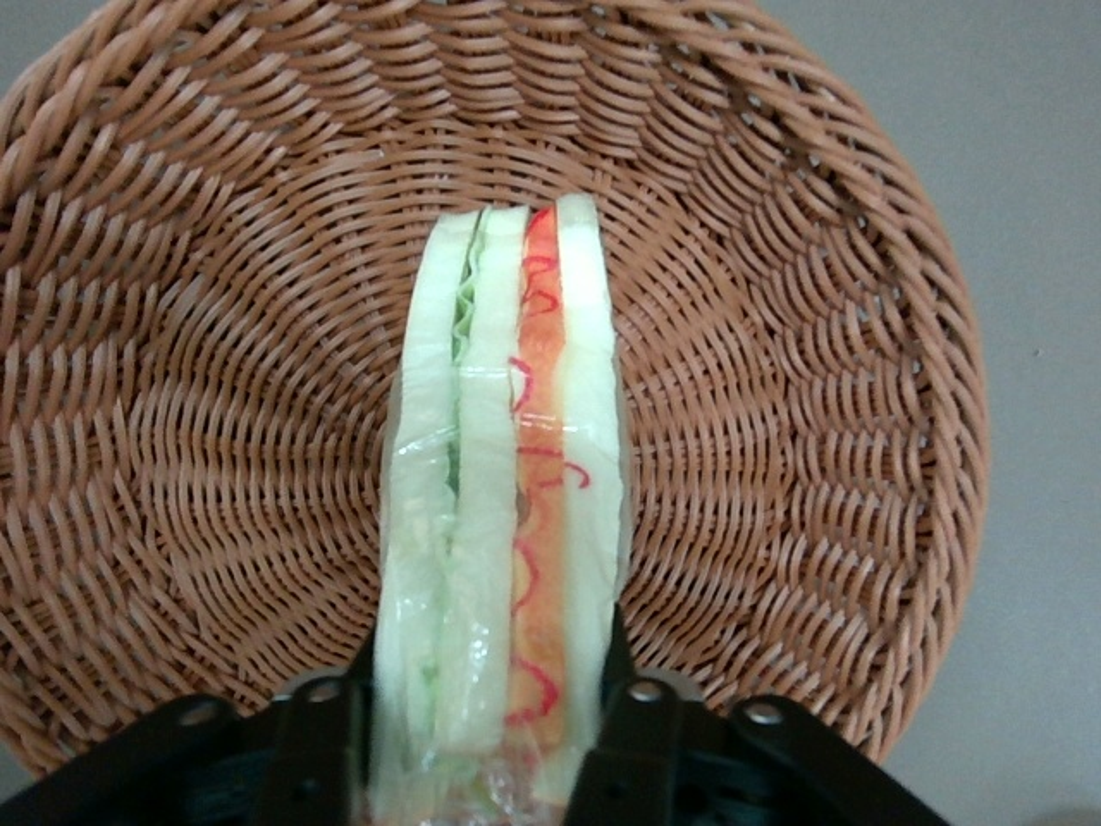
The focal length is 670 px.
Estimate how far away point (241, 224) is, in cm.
20.5
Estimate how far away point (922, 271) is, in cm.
16.8
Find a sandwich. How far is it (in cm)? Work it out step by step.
Pixel: (506, 465)
Opposite edges: (380, 506), (629, 515)
Span in pixels = sqrt((629 - 380)**2 + (515 - 506)**2) = 249 px
Real span ~ 5.2 cm
Depth = focal length * real span / span in pixels = 670 * 5.2 / 249 = 14.0 cm
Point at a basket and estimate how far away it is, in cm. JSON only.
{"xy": [188, 345], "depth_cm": 21.0}
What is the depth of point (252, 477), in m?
0.219
